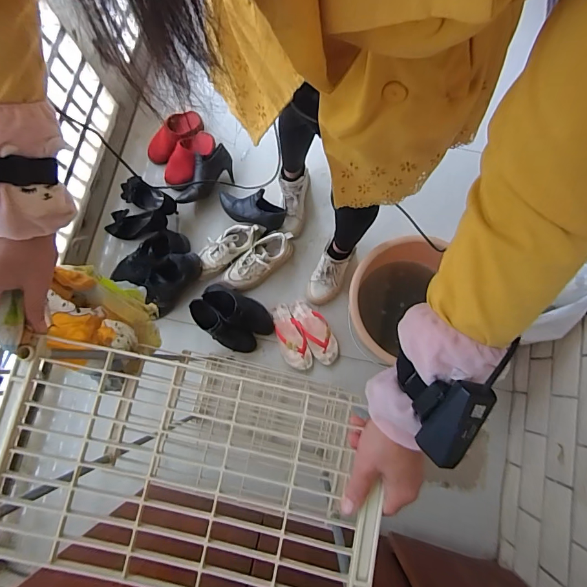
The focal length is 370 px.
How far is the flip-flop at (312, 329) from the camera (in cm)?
121.1
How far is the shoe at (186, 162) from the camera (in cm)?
131.7
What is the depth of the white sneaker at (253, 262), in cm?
123.8
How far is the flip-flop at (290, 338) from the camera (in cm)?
120.8
